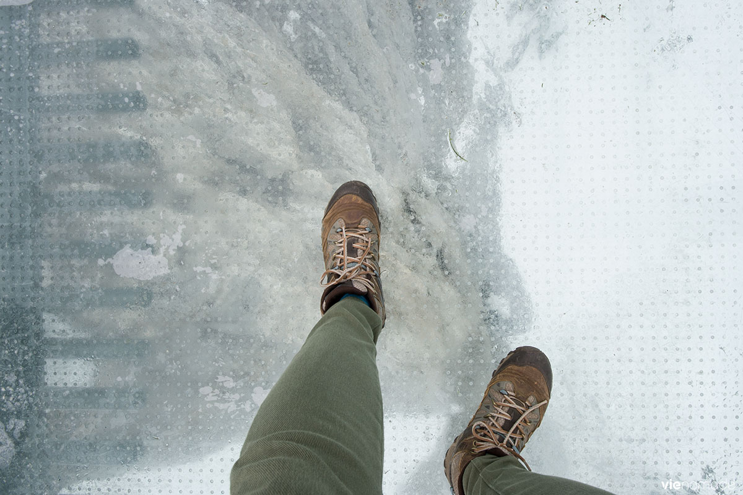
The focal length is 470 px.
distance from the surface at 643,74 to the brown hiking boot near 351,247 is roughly 63.0 centimetres
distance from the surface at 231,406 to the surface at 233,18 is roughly 73.9 centimetres
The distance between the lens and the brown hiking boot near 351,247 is 84.6 centimetres.
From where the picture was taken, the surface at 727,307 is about 85.5 centimetres away.
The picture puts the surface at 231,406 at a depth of 89.0 centimetres.
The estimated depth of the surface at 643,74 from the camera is 87.0 centimetres.
